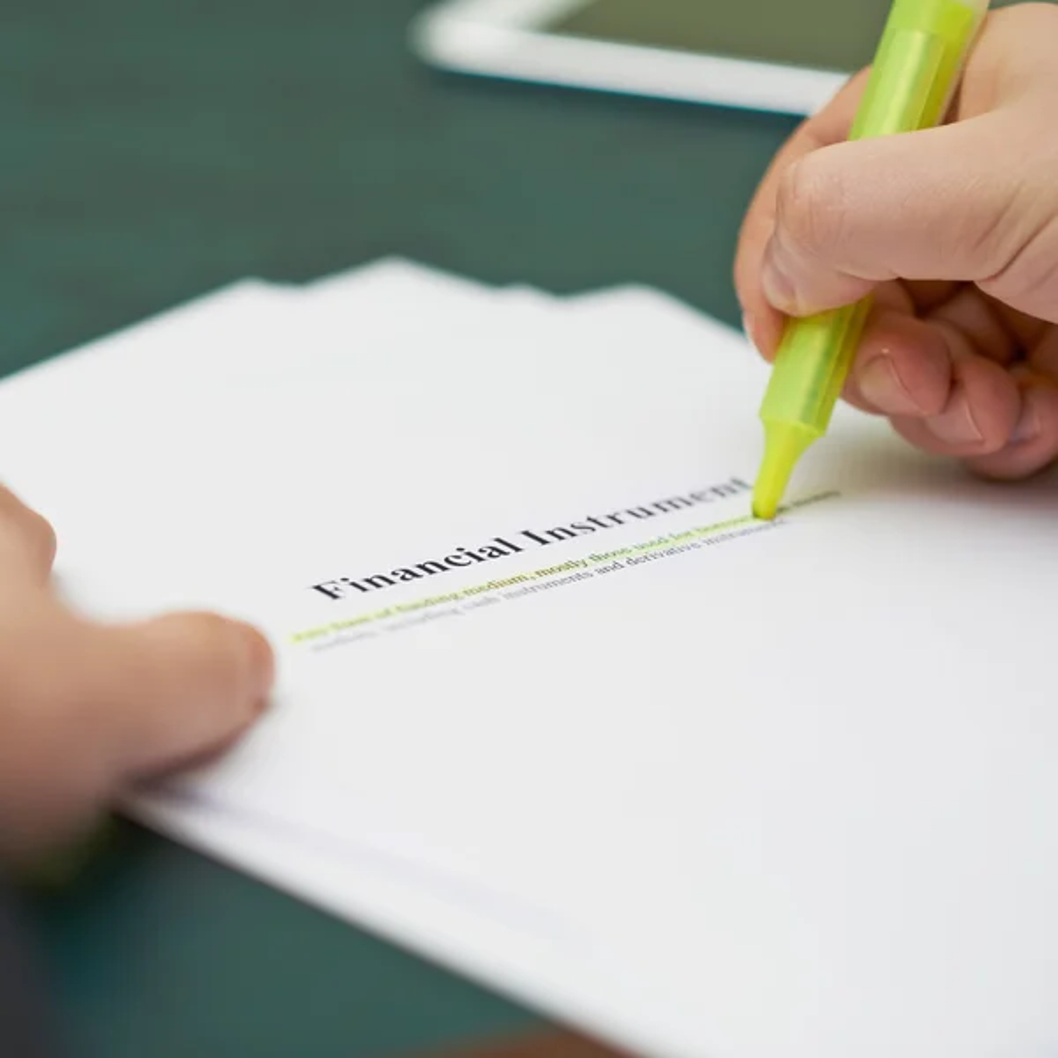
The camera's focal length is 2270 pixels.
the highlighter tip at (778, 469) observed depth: 42 cm
